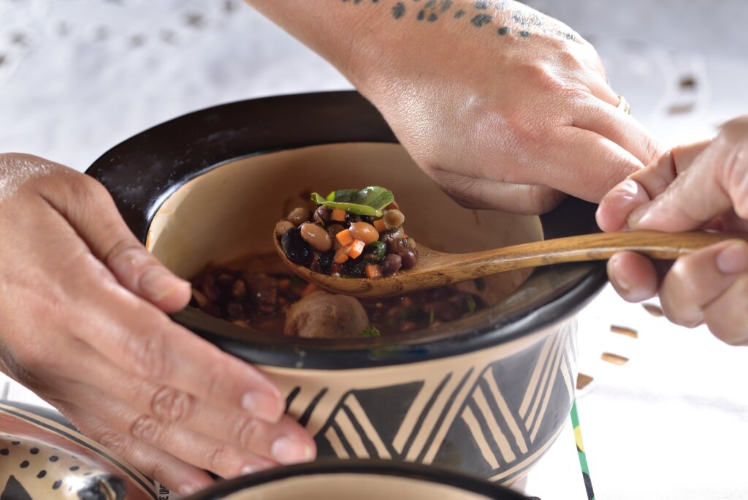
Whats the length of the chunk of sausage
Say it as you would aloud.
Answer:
Thirty-nine millimetres
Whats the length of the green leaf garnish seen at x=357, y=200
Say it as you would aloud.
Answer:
Forty millimetres
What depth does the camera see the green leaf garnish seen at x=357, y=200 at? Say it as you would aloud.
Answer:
Six hundred twenty-three millimetres
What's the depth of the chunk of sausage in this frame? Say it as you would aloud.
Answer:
Five hundred ninety-six millimetres
